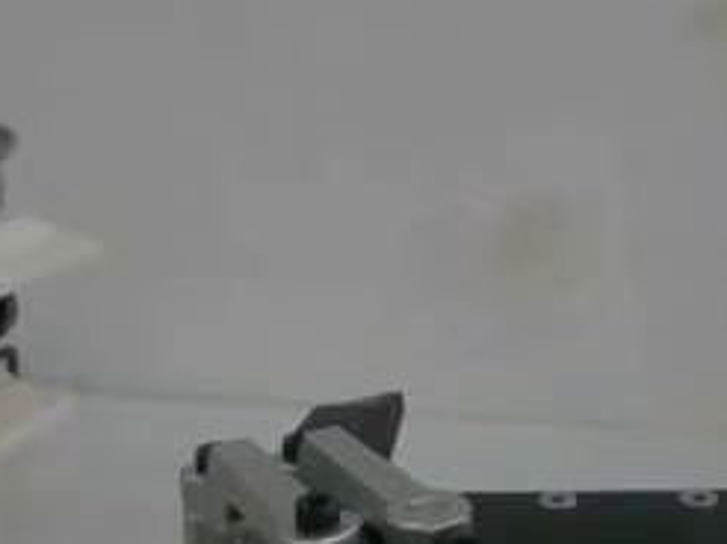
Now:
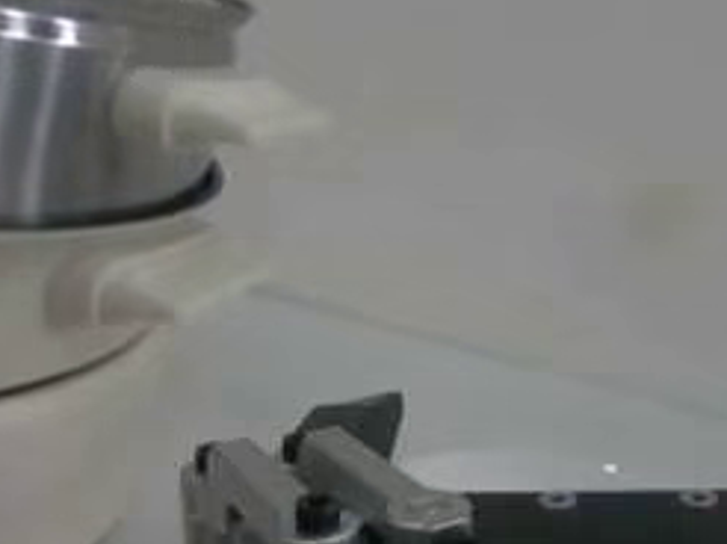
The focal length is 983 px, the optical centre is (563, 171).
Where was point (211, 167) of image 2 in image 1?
[1, 303]
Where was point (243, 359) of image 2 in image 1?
[127, 468]
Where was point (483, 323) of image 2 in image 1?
[378, 380]
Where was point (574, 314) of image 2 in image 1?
[467, 354]
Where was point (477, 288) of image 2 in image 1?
[365, 346]
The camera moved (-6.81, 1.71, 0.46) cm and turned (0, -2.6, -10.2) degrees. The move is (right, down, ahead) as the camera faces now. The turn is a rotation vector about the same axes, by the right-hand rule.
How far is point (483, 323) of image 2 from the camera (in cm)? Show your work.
Same point in image 1: (378, 380)
Lens distortion: small
With the camera's turn undone = (378, 380) rotated by (0, 2.6, 10.2) degrees = (390, 346)
Disparity in x = 390 - 483 = -93 px
Pixels from centre = 390 - 563 = -173 px
Depth = (focal length * move right - pixels from centre * move ahead) / disparity = (983 * (-6.81) - (-173) * 0.46) / (-93) = (-6694.23 - (-79.58)) / (-93) = -6614.65 / (-93) = 71.1 cm
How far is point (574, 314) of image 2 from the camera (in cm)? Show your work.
Same point in image 1: (467, 354)
Lens distortion: small
With the camera's turn undone = (467, 354) rotated by (0, 2.6, 10.2) degrees = (481, 337)
Disparity in x = 481 - 574 = -93 px
Pixels from centre = 481 - 563 = -82 px
Depth = (focal length * move right - pixels from centre * move ahead) / disparity = (983 * (-6.81) - (-82) * 0.46) / (-93) = (-6694.23 - (-37.72)) / (-93) = -6656.51 / (-93) = 71.6 cm
